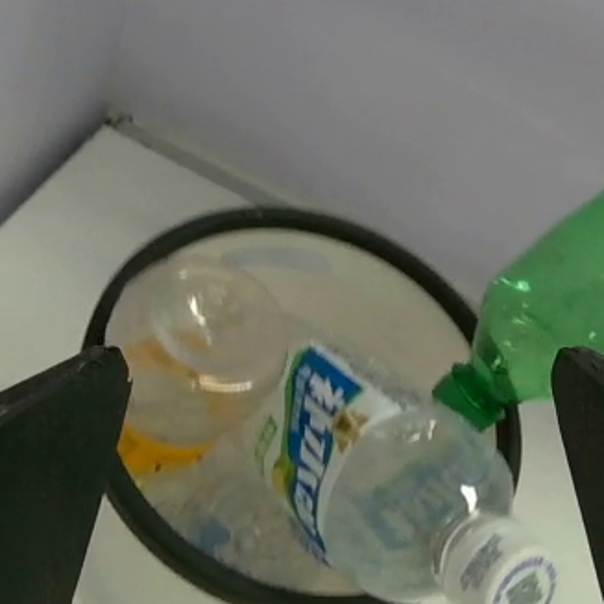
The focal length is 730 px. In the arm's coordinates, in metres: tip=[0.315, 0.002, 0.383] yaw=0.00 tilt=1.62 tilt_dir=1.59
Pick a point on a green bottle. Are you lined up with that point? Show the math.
Green bottle: at (591, 285)
Where the gripper would land, going straight down: (199, 583)
Error right in the image ≈ 0.109 m
Error up in the image ≈ 0.086 m
Image right, in the arm's axes = (cos(yaw), sin(yaw)) = (cos(0.00), sin(0.00)) = (1.000, 0.000)
Image up, in the arm's axes = (-sin(yaw), cos(yaw)) = (0.000, 1.000)
Move = error right × image right + error up × image up = 0.109 × (1.000, 0.000) + 0.086 × (0.000, 1.000) = (0.109, 0.086) m
Target = tip + move = (0.315, 0.002) + (0.109, 0.086) = (0.424, 0.088) m
Length of the move = √(0.109² + 0.086²) = 0.139 m
Lined up (within 0.02 m)? 0.139 ≥ 0.02, so no
